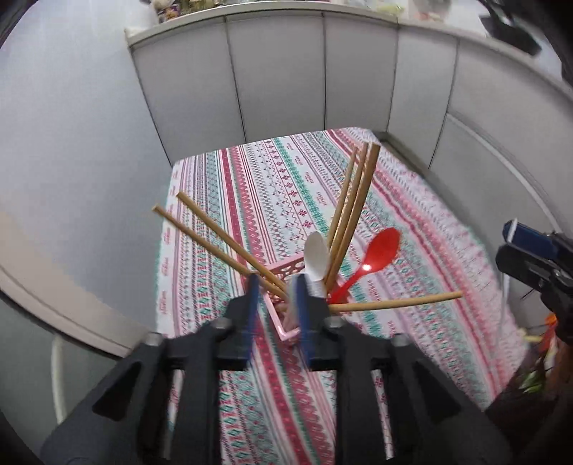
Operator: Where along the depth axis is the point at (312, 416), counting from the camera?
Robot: 19.6cm from the camera.
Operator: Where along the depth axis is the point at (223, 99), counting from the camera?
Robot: 80.5cm from the camera.
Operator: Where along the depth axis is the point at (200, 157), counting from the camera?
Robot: 57.2cm from the camera.
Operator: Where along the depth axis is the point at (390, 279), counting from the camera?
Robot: 30.6cm from the camera.
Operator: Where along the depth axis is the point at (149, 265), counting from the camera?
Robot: 64.0cm from the camera.
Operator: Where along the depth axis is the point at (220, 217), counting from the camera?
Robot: 42.0cm from the camera.
